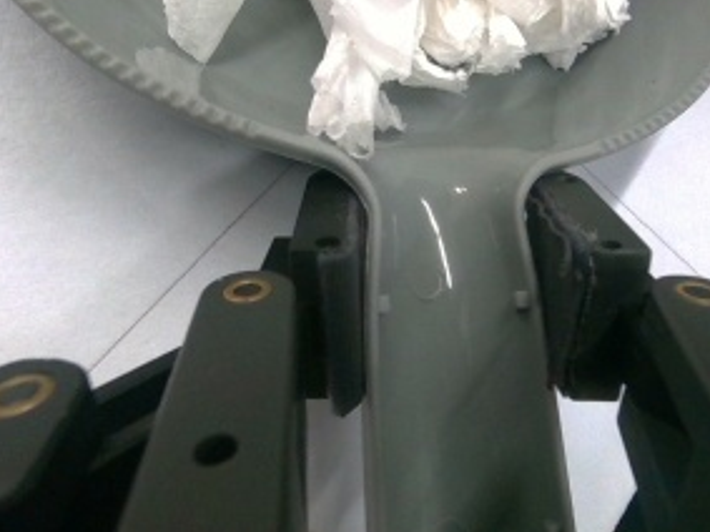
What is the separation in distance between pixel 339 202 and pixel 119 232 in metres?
0.046

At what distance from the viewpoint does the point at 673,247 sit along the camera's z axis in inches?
5.14

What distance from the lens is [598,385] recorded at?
0.264 ft

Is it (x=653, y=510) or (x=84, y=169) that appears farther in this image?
(x=84, y=169)

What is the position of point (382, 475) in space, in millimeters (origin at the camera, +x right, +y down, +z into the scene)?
(4, 31, 79)

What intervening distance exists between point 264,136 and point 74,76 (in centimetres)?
5.0

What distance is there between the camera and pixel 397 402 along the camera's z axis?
0.083 meters

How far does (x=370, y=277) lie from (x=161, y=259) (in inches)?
1.78

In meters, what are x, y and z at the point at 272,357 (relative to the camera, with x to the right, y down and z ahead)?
(-0.009, 0.011, 0.065)

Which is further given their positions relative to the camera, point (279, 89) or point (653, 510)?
point (279, 89)

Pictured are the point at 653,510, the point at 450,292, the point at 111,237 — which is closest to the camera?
the point at 653,510

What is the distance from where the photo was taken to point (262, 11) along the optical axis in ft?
0.361

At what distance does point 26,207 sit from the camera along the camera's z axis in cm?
10.7

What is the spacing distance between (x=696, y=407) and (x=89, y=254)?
10.3cm

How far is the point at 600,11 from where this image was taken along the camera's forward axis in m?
0.110

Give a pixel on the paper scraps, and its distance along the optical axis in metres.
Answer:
(415,11), 0.103 metres

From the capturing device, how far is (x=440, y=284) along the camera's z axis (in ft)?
0.293

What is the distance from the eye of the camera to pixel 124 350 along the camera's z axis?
105 mm
